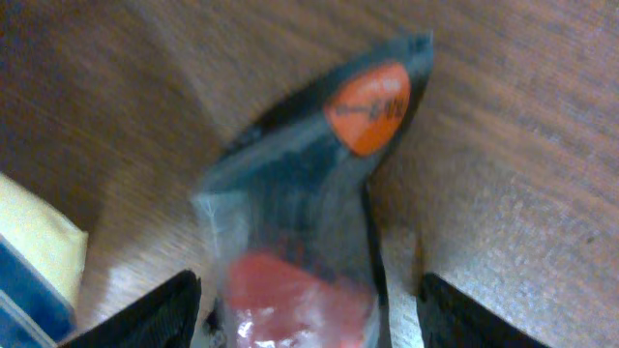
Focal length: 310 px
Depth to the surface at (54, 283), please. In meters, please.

0.076

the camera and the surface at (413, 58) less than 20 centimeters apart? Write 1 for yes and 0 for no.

1

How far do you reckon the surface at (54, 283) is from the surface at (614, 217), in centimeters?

15.1

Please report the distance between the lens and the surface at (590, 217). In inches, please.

3.5

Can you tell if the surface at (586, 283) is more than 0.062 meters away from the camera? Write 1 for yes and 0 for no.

1

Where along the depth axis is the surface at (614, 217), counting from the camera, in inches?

3.5

